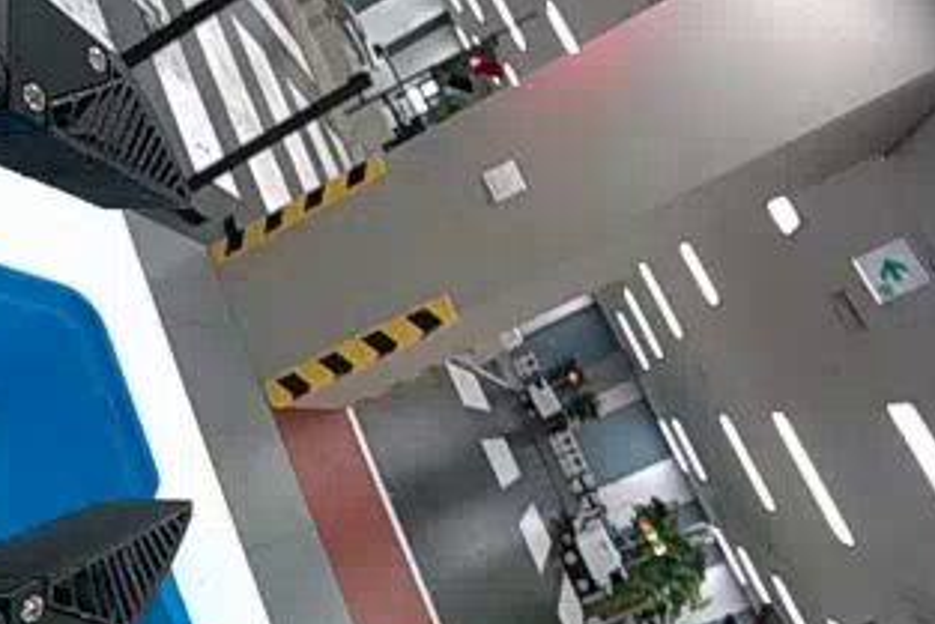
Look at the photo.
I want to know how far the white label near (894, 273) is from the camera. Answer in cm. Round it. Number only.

281

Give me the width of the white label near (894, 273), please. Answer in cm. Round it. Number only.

22

